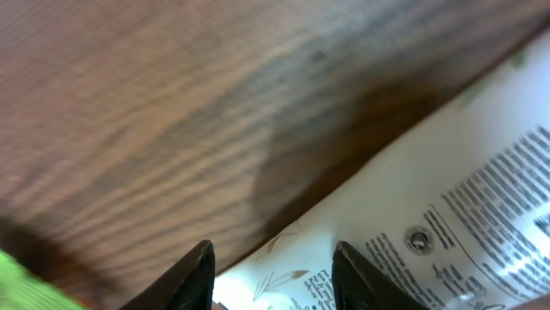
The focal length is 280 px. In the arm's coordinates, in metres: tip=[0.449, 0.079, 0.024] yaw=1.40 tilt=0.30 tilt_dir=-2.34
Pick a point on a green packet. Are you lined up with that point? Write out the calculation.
Green packet: at (27, 294)
Spot straight below the gripper: (290, 212)
Offset right in the picture: about -0.136 m
Offset up in the picture: about -0.052 m
Picture right, in the arm's axes = (cos(yaw), sin(yaw)) = (cos(1.40), sin(1.40)) = (0.170, 0.985)
Picture up, in the arm's axes = (-sin(yaw), cos(yaw)) = (-0.985, 0.170)
Move = offset right * picture right + offset up * picture up = -0.136 * (0.170, 0.985) + (-0.052) * (-0.985, 0.170) = (0.028, -0.143) m
Target = tip + move = (0.449, 0.079) + (0.028, -0.143) = (0.477, -0.064) m
Length of the move = sqrt(0.028^2 + (-0.143)^2) = 0.146 m
Lined up (within 0.02 m)? 0.146 >= 0.02, so no
